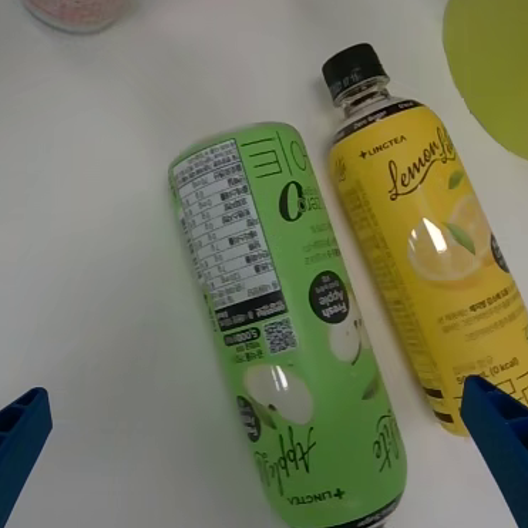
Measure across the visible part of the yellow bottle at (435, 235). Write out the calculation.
True span ~ 6.4 cm
Endpoints: (367, 266), (484, 214)
Span in pixels = sqrt((484 - 367)**2 + (266 - 214)**2) = 128 px
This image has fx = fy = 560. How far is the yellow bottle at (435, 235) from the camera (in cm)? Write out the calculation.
Distance from the camera = focal length * true span / span in pixels = 560 * 6.4 / 128 = 28.0 cm
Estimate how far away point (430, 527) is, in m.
0.293
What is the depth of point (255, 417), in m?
0.223
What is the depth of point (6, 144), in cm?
24.4
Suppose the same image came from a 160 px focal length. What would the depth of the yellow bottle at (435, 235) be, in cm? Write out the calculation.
Distance from the camera = focal length * true span / span in pixels = 160 * 6.4 / 128 = 8.0 cm
